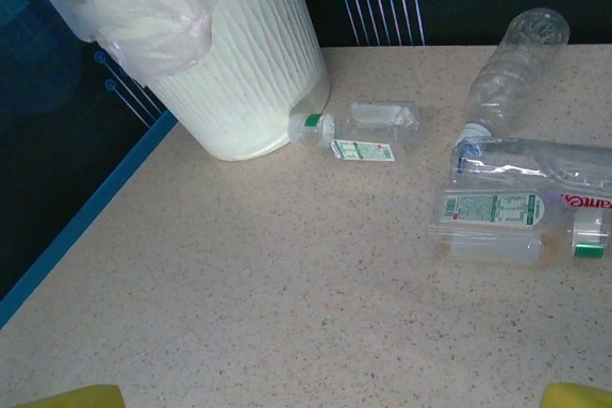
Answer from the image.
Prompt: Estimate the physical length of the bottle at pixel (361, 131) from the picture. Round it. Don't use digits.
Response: Sixteen centimetres.

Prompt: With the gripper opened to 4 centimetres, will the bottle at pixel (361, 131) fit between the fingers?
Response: No.

